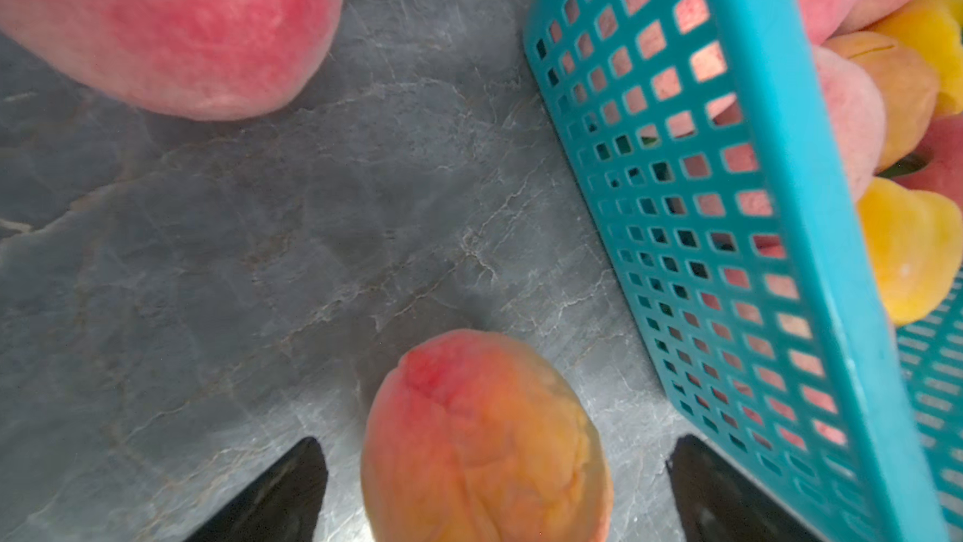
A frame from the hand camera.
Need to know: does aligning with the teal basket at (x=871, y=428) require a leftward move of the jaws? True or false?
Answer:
false
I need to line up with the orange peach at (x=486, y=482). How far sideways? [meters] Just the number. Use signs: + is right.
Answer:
-0.002
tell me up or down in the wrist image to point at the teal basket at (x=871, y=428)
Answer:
up
